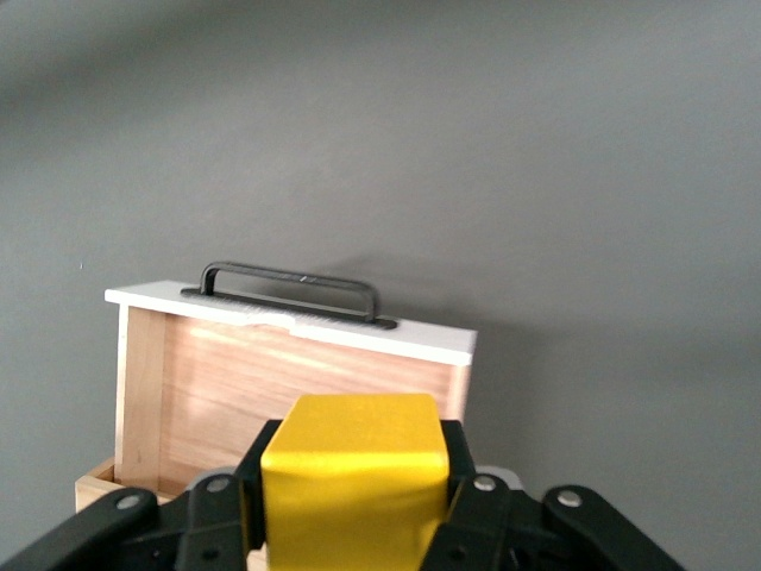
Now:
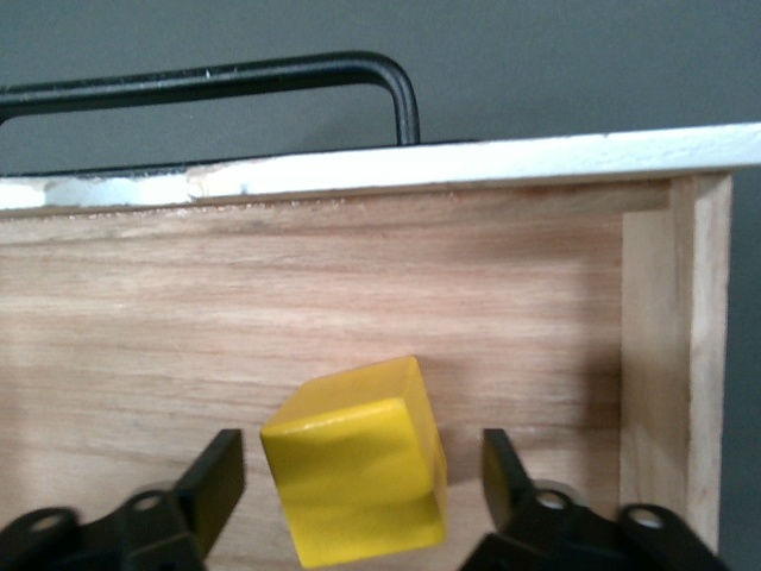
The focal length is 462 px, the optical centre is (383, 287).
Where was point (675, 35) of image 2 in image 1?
[541, 255]
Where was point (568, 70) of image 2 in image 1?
[485, 261]
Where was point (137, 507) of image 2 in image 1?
on the gripper
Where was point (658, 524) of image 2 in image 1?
on the gripper
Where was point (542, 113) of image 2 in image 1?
[469, 279]
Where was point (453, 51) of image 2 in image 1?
[428, 240]
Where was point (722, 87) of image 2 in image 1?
[562, 285]
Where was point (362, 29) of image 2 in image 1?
[384, 220]
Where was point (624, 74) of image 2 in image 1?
[513, 268]
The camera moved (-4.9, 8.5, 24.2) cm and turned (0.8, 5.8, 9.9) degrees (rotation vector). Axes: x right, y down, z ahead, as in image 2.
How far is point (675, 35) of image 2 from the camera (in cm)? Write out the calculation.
In image 1: (541, 255)
Lens distortion: small
Without the rotation = (541, 255) rotated by (-0.8, -5.8, -9.9) degrees = (483, 240)
Shift in y = 240 - 35 = 205 px
Pixels from centre = 240 - 287 = -47 px
Depth = (focal length * move down - pixels from centre * move ahead) / shift = (462 * 8.5 - (-47) * 24.2) / 205 = (3927 - (-1137.4)) / 205 = 5064.4 / 205 = 24.7 cm
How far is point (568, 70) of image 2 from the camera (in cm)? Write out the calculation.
In image 1: (485, 261)
Lens distortion: small
Without the rotation = (485, 261) rotated by (-0.8, -5.8, -9.9) degrees = (432, 255)
Shift in y = 255 - 70 = 185 px
Pixels from centre = 255 - 287 = -32 px
Depth = (focal length * move down - pixels from centre * move ahead) / shift = (462 * 8.5 - (-32) * 24.2) / 185 = (3927 - (-774.4)) / 185 = 4701.4 / 185 = 25.4 cm
